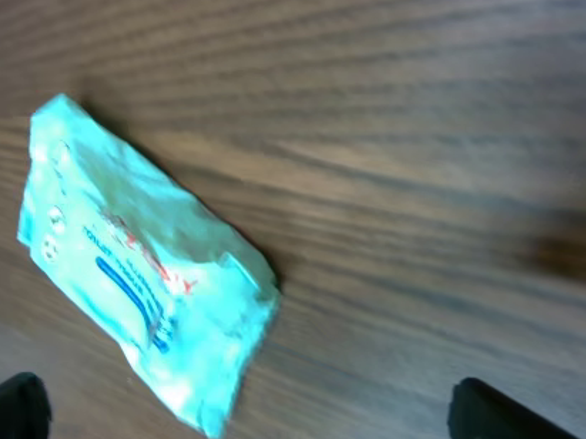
What distance separates the surface at (317, 251) from the camera? [millimeters]

152

Which is the closer of the two, the surface at (0, 354) or the surface at (385, 255)?

surface at (385, 255)

Relative to the camera, is the surface at (216, 268) farther off than the surface at (30, 317)? True or false?

false

